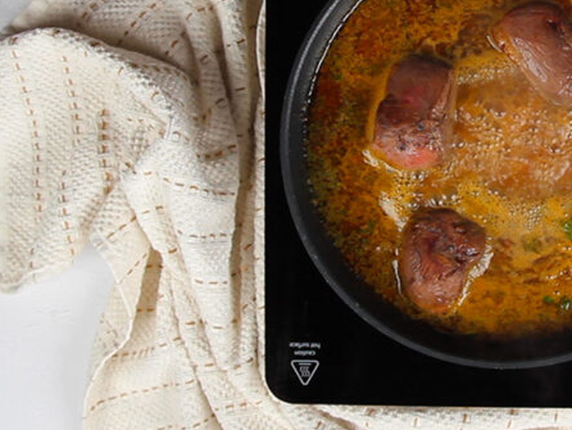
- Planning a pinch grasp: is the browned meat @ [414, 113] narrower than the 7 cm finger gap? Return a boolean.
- True
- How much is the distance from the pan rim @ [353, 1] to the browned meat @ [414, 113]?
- 7.8 cm
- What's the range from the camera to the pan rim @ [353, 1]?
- 91.4 cm
